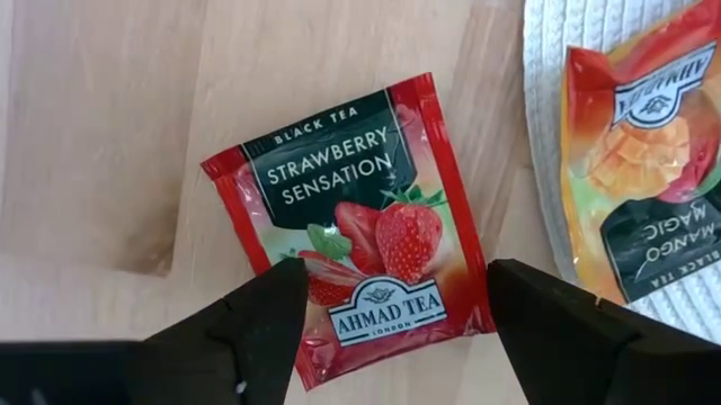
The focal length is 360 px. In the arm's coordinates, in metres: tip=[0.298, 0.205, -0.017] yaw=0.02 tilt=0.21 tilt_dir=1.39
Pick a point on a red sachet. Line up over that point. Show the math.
Red sachet: pixel (355, 225)
Where the gripper would land: (397, 265)
Error right in the picture ~ -0.014 m
Error up in the picture ~ 0.016 m
Picture right, in the arm's axes = (cos(yaw), sin(yaw)) = (cos(0.02), sin(0.02)) = (1.000, 0.020)
Picture up, in the arm's axes = (-sin(yaw), cos(yaw)) = (-0.020, 1.000)
Move = error right * picture right + error up * picture up = -0.014 * (1.000, 0.020) + 0.016 * (-0.020, 1.000) = (-0.014, 0.016) m
New position = tip + move = (0.298, 0.205) + (-0.014, 0.016) = (0.284, 0.221) m
Length of the move = sqrt((-0.014)**2 + 0.016**2) = 0.021 m
Lined up already (within 0.02 m)? 0.021 >= 0.02, so no
